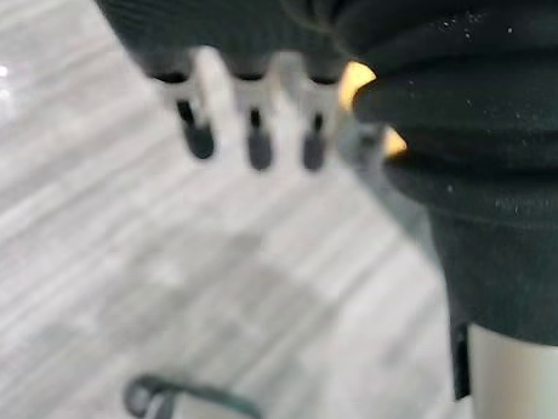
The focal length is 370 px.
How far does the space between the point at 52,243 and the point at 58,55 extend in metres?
0.304

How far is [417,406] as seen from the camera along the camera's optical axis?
53.1 centimetres

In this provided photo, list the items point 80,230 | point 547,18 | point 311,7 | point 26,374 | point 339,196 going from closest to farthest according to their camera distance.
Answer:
point 547,18 → point 311,7 → point 26,374 → point 80,230 → point 339,196

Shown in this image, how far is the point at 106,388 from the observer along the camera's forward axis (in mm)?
438

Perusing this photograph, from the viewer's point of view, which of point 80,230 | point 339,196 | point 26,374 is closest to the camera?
point 26,374

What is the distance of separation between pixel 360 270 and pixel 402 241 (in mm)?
96

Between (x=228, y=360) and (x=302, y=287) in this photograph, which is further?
(x=302, y=287)

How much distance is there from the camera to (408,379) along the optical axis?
1.773ft

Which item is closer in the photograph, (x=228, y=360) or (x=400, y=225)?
(x=228, y=360)

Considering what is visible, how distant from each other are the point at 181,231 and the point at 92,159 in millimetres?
166

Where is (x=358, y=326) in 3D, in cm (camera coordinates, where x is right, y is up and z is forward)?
(12.2, -17.9, 55.0)

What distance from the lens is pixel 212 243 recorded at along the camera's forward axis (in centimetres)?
53.7

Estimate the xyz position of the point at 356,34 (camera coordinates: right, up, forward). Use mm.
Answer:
(14, 32, 71)

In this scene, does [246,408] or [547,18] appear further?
[246,408]

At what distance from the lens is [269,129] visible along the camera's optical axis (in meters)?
0.194

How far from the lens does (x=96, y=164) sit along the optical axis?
21.09 inches

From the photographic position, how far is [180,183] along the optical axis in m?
0.557

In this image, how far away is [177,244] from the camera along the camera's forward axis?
20.60 inches

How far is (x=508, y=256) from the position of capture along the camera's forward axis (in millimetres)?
68

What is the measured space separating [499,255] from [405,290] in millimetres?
560

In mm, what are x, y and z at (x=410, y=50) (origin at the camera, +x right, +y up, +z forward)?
(22, 26, 63)

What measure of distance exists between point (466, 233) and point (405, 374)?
55.2 centimetres

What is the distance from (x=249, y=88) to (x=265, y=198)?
43.6cm
